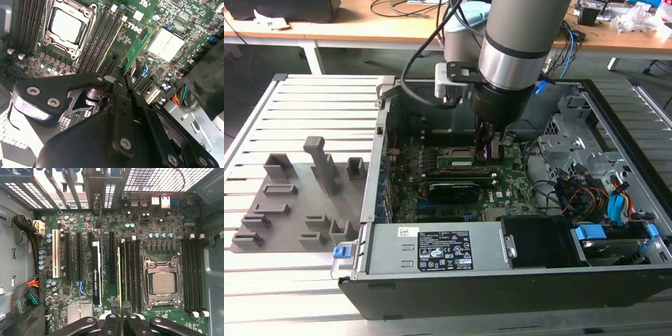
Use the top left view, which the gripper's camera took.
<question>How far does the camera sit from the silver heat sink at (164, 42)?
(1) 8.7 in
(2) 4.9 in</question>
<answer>1</answer>
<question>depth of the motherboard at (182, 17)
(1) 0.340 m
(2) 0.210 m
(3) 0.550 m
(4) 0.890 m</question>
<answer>2</answer>
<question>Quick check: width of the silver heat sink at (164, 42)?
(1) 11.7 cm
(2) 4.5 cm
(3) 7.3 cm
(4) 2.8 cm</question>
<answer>2</answer>
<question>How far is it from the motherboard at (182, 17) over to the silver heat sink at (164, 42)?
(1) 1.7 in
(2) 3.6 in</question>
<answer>1</answer>
